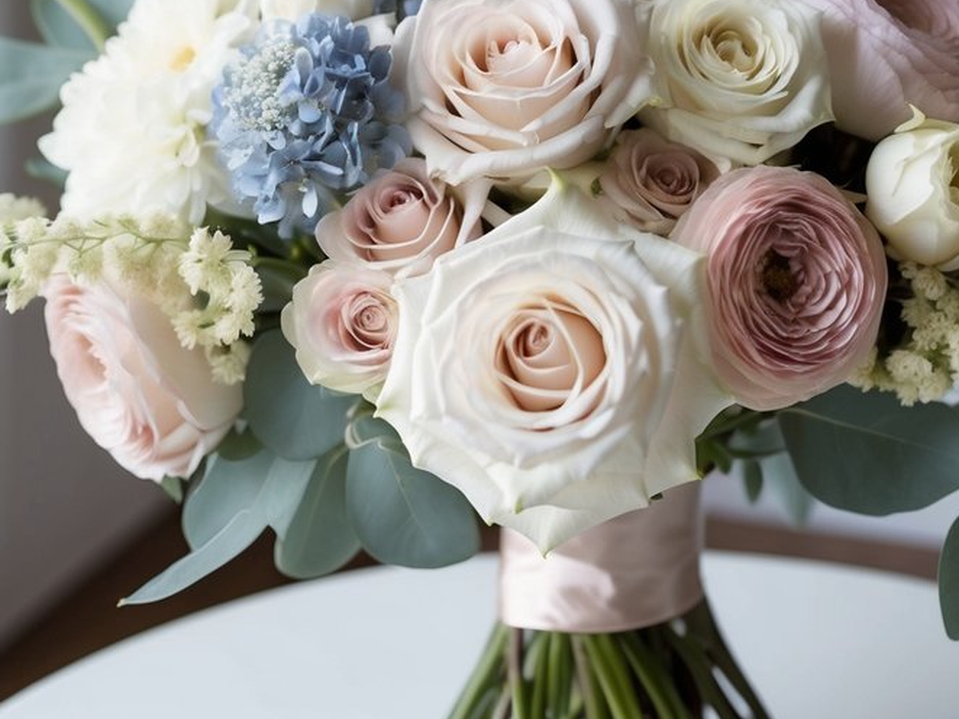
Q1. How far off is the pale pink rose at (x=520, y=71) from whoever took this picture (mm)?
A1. 746 mm

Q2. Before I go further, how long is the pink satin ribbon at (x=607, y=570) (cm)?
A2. 6.6 cm

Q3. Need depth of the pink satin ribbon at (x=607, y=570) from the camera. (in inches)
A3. 34.1 in

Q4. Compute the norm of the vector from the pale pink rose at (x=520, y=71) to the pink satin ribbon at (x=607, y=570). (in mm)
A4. 196 mm

